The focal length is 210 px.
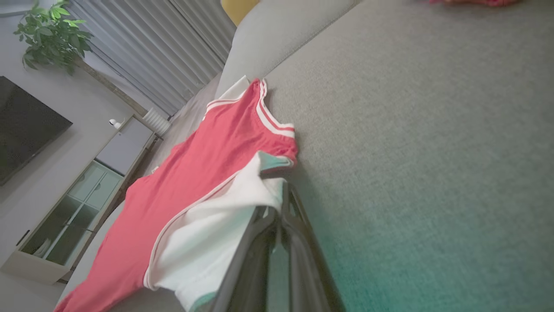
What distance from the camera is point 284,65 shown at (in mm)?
369

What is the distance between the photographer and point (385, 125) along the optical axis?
0.159m

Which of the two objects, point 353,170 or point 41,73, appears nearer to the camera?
point 353,170

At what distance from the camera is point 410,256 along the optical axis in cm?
11.1

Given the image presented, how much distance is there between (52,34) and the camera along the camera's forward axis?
2.215 meters

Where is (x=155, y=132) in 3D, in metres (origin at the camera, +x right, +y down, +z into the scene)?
(-1.692, -0.561, 2.936)

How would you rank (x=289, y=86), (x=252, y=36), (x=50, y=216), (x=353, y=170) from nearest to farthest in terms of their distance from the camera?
(x=353, y=170), (x=289, y=86), (x=252, y=36), (x=50, y=216)

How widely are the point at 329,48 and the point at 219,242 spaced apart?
0.287 meters

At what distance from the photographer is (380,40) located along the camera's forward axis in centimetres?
22.4

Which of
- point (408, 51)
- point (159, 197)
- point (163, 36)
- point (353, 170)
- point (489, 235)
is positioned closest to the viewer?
point (489, 235)

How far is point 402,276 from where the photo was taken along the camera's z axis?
109 millimetres

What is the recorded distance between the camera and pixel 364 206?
139mm

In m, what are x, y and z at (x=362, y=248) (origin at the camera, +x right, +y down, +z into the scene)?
(0.051, 0.045, 0.128)

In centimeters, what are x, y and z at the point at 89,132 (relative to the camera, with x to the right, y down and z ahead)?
(-223.8, -48.8, 247.5)

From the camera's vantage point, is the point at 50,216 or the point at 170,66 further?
the point at 170,66

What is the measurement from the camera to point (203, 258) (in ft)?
0.434

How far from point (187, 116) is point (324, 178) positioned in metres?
3.129

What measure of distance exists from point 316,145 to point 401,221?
0.093m

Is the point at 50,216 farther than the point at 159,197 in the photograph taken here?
Yes

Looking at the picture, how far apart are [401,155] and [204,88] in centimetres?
386.7

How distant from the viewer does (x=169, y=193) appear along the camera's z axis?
303 mm

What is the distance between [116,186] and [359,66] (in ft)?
8.387

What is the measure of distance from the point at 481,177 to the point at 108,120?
3.609 meters
